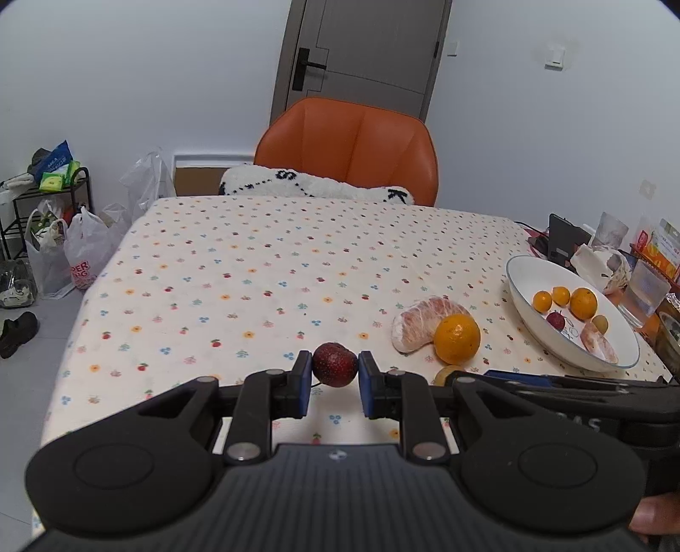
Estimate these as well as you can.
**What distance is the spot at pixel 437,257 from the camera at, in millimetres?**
Roughly 391 millimetres.

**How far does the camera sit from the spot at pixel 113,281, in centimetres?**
Roughly 24 centimetres.

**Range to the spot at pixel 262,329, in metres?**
Roughly 0.23 metres.

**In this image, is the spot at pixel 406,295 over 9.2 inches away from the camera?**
Yes.

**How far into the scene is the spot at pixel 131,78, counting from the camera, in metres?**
Roughly 1.05 metres.

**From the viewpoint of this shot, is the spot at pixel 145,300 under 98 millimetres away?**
No.

